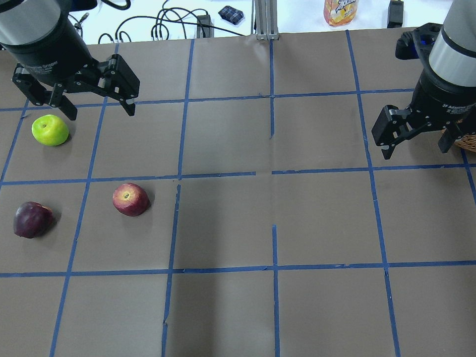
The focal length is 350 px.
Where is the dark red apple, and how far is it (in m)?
(31, 219), 0.798 m
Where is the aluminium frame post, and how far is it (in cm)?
(265, 11), 97.5 cm
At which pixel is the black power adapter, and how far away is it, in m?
(394, 12), 1.158 m
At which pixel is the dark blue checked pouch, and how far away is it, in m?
(233, 15), 1.208 m
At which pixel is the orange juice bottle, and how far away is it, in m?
(335, 12), 1.141 m
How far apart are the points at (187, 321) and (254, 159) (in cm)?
41.5
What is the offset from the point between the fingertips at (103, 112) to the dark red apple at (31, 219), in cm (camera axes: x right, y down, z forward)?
-28.8, 19.8, 26.1
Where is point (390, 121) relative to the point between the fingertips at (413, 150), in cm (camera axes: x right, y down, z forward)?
-6.9, -3.1, -9.0
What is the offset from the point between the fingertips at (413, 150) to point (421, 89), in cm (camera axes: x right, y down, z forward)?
-4.4, -6.6, -12.5
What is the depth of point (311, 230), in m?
0.82
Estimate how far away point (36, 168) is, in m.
0.93
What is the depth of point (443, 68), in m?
0.38
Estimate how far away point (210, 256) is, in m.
0.80
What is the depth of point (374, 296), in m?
0.75
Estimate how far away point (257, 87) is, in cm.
99.6
